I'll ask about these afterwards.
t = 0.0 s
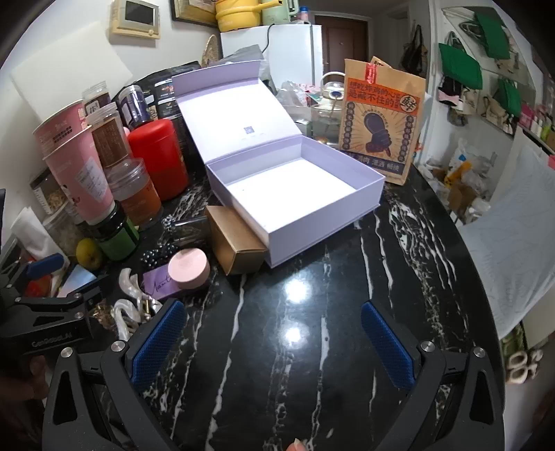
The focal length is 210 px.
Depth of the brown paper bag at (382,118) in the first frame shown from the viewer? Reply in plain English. The depth at the brown paper bag at (382,118) in the first frame shown is 0.310 meters.
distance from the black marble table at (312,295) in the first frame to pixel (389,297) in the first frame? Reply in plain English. The straight-line distance between the black marble table at (312,295) in the first frame and pixel (389,297) in the first frame is 0.096 meters.
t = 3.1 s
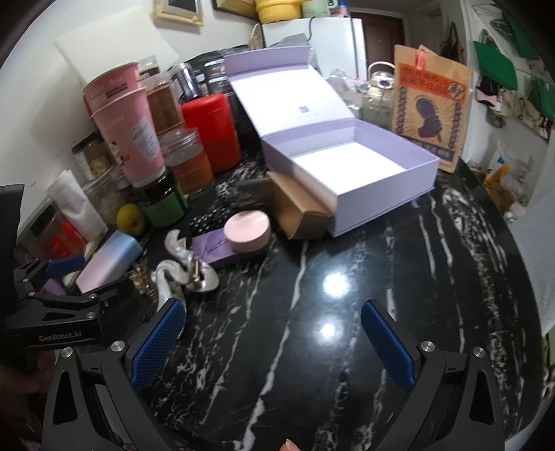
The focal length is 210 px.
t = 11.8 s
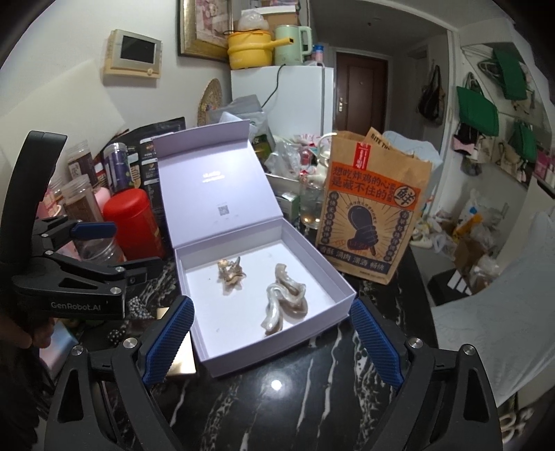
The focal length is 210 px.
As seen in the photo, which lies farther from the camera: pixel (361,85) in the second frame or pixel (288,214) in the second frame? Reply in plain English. Between pixel (361,85) in the second frame and pixel (288,214) in the second frame, the object deeper in the scene is pixel (361,85) in the second frame.
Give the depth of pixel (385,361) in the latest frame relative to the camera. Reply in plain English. The depth at pixel (385,361) in the latest frame is 0.070 meters.
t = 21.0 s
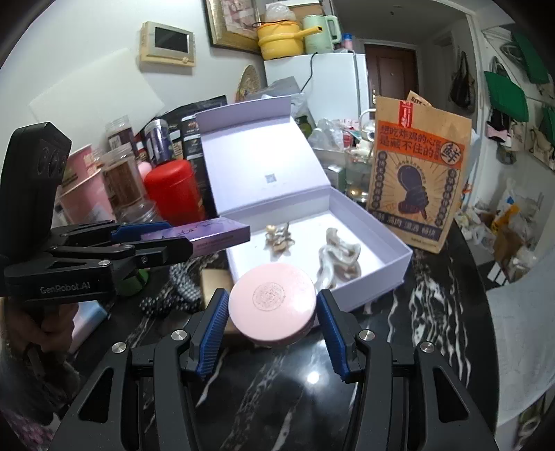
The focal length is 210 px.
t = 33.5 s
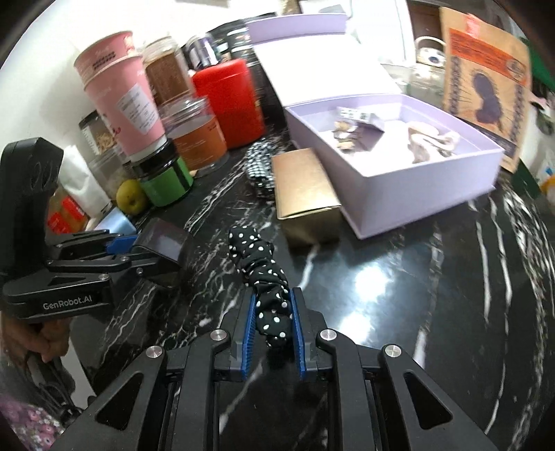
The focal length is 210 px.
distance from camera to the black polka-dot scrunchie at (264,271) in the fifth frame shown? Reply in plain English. The camera's distance to the black polka-dot scrunchie at (264,271) in the fifth frame shown comes out to 0.125 meters.
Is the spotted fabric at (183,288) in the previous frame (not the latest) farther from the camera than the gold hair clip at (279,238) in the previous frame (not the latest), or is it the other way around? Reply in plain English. Between the gold hair clip at (279,238) in the previous frame (not the latest) and the spotted fabric at (183,288) in the previous frame (not the latest), the one that lies farther from the camera is the gold hair clip.
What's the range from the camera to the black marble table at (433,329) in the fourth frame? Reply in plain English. Relative to the camera, the black marble table at (433,329) in the fourth frame sits at a depth of 0.196 meters.
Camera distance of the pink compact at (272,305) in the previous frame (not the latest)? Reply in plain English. The pink compact at (272,305) in the previous frame (not the latest) sits 0.109 meters from the camera.
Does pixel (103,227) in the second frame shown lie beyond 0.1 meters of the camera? yes
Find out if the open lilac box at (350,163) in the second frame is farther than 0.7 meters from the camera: no
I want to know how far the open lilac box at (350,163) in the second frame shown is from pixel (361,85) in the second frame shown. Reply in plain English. The straight-line distance between the open lilac box at (350,163) in the second frame shown and pixel (361,85) in the second frame shown is 0.680 meters.
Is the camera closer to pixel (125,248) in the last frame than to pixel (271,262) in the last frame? no
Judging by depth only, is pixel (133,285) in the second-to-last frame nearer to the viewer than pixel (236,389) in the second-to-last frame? no
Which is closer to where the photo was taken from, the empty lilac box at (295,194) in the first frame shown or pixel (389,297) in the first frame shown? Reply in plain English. From the camera's viewpoint, the closer of the empty lilac box at (295,194) in the first frame shown and pixel (389,297) in the first frame shown is pixel (389,297) in the first frame shown.
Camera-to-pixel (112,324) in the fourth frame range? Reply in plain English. From where the picture was taken, pixel (112,324) in the fourth frame is about 0.261 meters away.
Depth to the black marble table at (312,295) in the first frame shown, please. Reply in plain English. The distance from the camera to the black marble table at (312,295) in the first frame shown is 0.238 meters.
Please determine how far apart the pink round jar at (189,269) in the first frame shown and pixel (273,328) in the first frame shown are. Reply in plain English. A string stretched from the pink round jar at (189,269) in the first frame shown to pixel (273,328) in the first frame shown would measure 0.114 meters.
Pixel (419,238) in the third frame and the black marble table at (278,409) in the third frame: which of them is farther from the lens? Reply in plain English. Seen from the camera, of pixel (419,238) in the third frame and the black marble table at (278,409) in the third frame the further one is pixel (419,238) in the third frame.
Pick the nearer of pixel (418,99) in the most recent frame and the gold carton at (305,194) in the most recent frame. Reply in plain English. From the camera's viewpoint, the closer of pixel (418,99) in the most recent frame and the gold carton at (305,194) in the most recent frame is the gold carton at (305,194) in the most recent frame.
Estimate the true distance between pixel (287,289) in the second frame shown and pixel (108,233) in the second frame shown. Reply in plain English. Taking depth into account, pixel (287,289) in the second frame shown and pixel (108,233) in the second frame shown are 0.340 meters apart.
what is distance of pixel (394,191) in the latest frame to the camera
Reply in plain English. Along the camera's viewing axis, pixel (394,191) in the latest frame is 0.136 meters out.
